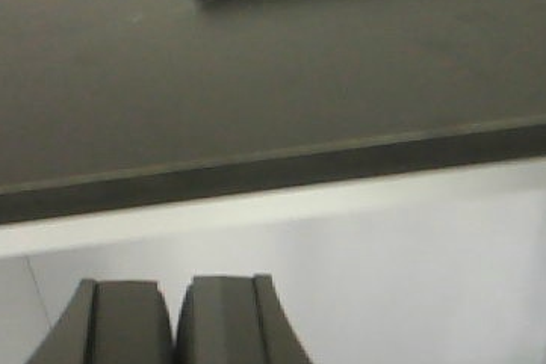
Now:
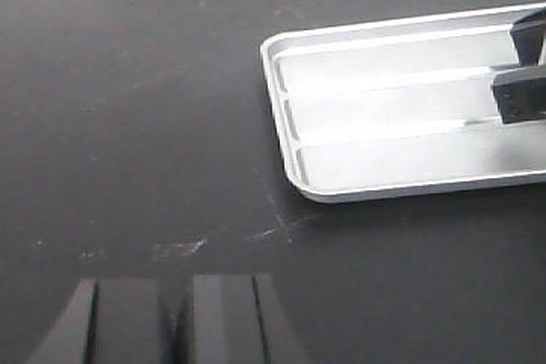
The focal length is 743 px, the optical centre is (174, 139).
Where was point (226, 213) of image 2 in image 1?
[155, 5]
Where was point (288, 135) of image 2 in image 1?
out of view
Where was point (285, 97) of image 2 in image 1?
out of view
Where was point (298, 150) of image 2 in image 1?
out of view
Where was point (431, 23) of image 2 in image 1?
out of view
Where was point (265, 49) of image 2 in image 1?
out of view
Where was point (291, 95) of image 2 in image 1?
out of view
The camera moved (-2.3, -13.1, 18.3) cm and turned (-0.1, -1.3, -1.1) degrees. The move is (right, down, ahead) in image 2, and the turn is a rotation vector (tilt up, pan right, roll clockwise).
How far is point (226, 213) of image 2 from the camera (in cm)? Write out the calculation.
Match in image 1: (155, 5)
Lens distortion: small
With the camera's turn undone = (155, 5) rotated by (0.1, 1.3, 1.1) degrees = (174, 4)
Shift in y = 4 − 213 = -209 px
Pixels from centre = 4 − 139 = -135 px
Depth = (focal length × move down − pixels from centre × move ahead) ÷ shift = (743 × (-13.1) − (-135) × 18.3) ÷ (-209) = (-9733.3 − (-2470.5)) ÷ (-209) = -7262.8 ÷ (-209) = 34.8 cm
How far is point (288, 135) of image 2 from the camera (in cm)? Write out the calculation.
Match in image 1: out of view, so can't triangulate
Depth by eye ≈ 37.8 cm
